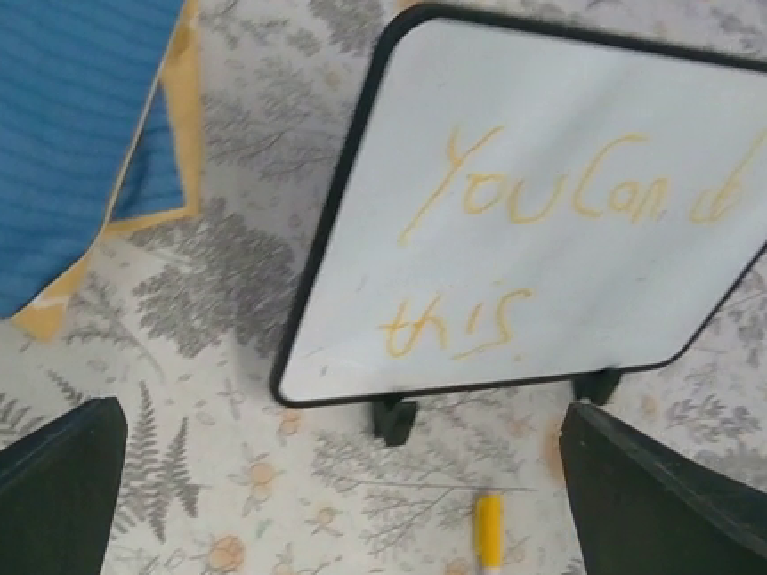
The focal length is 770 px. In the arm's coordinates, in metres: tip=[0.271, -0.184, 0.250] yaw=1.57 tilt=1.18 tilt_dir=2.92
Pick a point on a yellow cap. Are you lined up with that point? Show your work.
Yellow cap: pixel (488, 508)
Where the gripper would land if lowered straight down: (105, 481)
Gap right in the picture ≈ 0.219 m
Gap up in the picture ≈ -0.009 m
Picture right, in the arm's axes = (cos(yaw), sin(yaw)) = (cos(1.57), sin(1.57)) = (0.001, 1.000)
Picture up, in the arm's axes = (-sin(yaw), cos(yaw)) = (-1.000, 0.001)
Move = gap right × picture right + gap up × picture up = 0.219 × (0.001, 1.000) + (-0.009) × (-1.000, 0.001) = (0.009, 0.219) m
Target = tip + move = (0.271, -0.184) + (0.009, 0.219) = (0.280, 0.035) m
Distance to move = √(0.009² + 0.219²) = 0.219 m
Lined up (within 0.02 m)? 0.219 ≥ 0.02, so no
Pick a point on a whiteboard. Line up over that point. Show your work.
Whiteboard: pixel (577, 173)
Where the gripper would land if lowered straight down: (105, 481)
Gap right in the picture ≈ 0.169 m
Gap up in the picture ≈ 0.135 m
Picture right, in the arm's axes = (cos(yaw), sin(yaw)) = (cos(1.57), sin(1.57)) = (0.001, 1.000)
Picture up, in the arm's axes = (-sin(yaw), cos(yaw)) = (-1.000, 0.001)
Move = gap right × picture right + gap up × picture up = 0.169 × (0.001, 1.000) + 0.135 × (-1.000, 0.001) = (-0.135, 0.169) m
Target = tip + move = (0.271, -0.184) + (-0.135, 0.169) = (0.136, -0.015) m
Distance to move = √((-0.135)² + 0.169²) = 0.216 m
Lined up before moving (within 0.02 m)? 0.216 ≥ 0.02, so no
